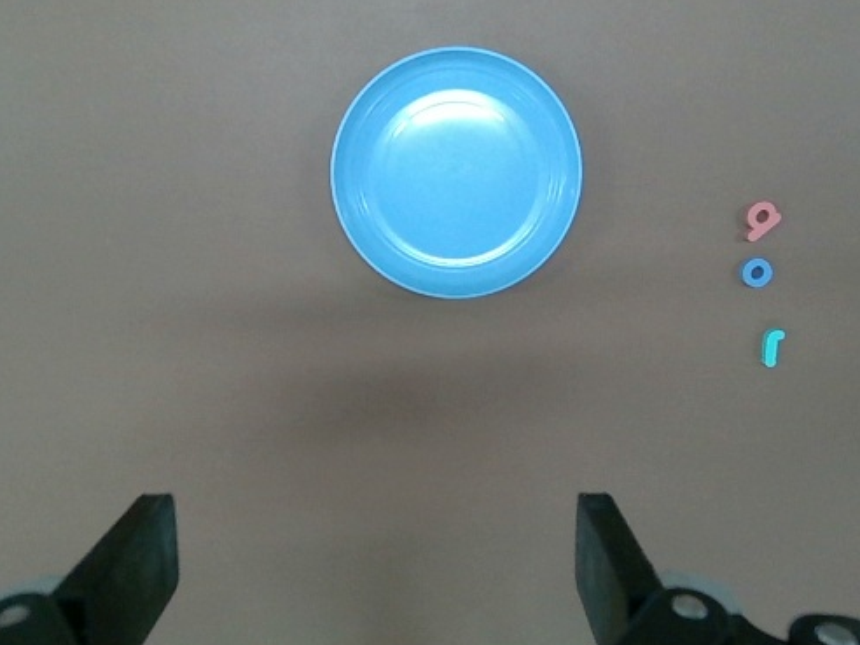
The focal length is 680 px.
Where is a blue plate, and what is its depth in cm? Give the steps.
Position in the image: (457, 161)
Opposite edges: (331, 173), (581, 173)
Size in pixels = 581 - 331 = 250 px
Actual size: about 19.8 cm
Distance from the camera = focal length * actual size / size in pixels = 680 * 19.8 / 250 = 53.9 cm
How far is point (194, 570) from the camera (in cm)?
61.4
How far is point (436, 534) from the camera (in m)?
0.610
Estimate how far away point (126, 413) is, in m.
0.591
